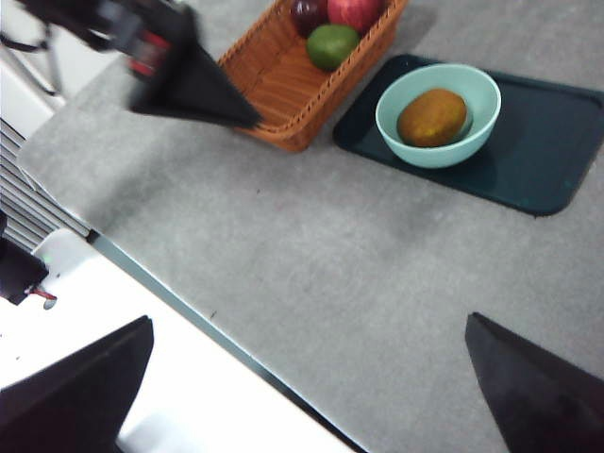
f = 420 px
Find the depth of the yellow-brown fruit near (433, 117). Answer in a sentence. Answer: Along the camera's viewing axis, the yellow-brown fruit near (433, 117) is 17.2 in out.
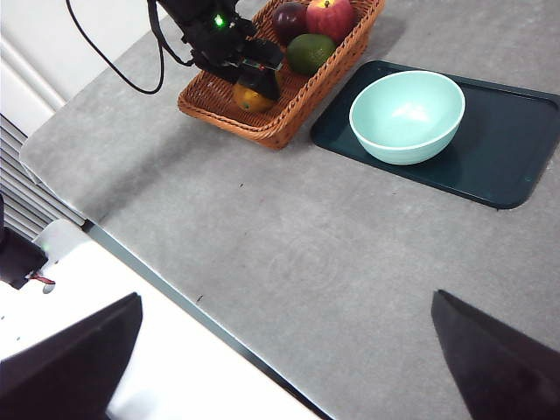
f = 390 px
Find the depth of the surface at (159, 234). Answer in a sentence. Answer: Along the camera's viewing axis, the surface at (159, 234) is 20.4 in out.
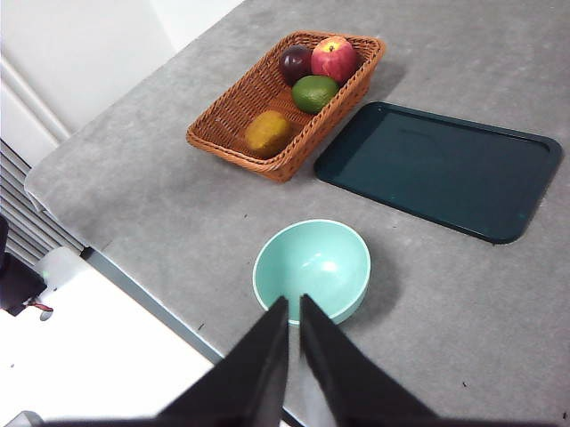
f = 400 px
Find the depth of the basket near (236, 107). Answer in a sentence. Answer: Along the camera's viewing axis, the basket near (236, 107) is 25.2 in out.
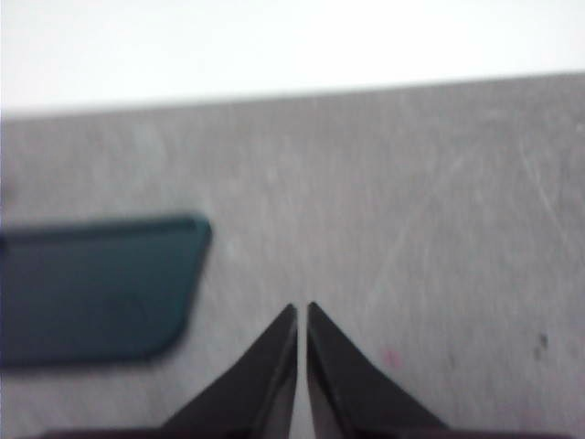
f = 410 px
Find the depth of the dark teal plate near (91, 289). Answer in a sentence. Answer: Along the camera's viewing axis, the dark teal plate near (91, 289) is 13.0 in out.
